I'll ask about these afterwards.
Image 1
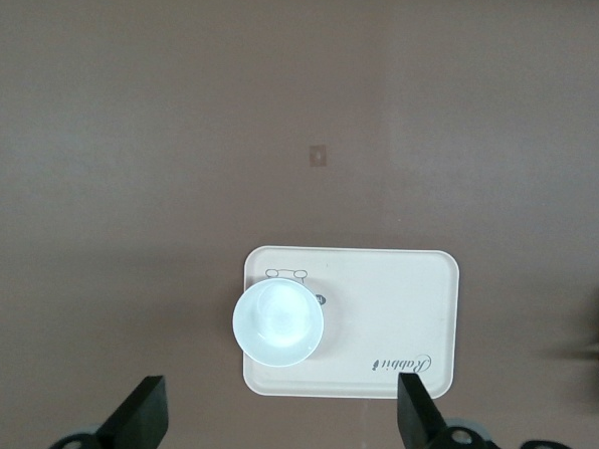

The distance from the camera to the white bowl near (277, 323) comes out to 54.9 cm.
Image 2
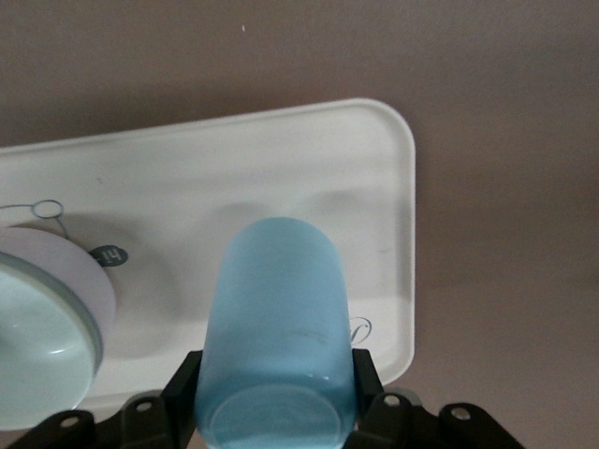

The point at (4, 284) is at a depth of 22.3 cm.
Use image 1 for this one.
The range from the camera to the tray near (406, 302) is 55.7 cm.
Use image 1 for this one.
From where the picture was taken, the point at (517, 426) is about 56.3 cm away.
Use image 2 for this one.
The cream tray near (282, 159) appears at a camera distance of 21.6 cm.
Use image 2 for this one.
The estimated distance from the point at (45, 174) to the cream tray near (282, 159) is 13.9 cm.
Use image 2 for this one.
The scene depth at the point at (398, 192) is 22.8 cm.
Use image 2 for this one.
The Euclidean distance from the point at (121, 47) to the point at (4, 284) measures 16.2 cm.
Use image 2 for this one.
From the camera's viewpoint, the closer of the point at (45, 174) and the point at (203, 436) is the point at (203, 436).
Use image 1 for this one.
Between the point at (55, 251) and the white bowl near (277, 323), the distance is 34.0 cm.
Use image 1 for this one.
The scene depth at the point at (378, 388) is 56.4 cm.
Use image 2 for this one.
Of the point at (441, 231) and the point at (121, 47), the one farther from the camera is the point at (441, 231).
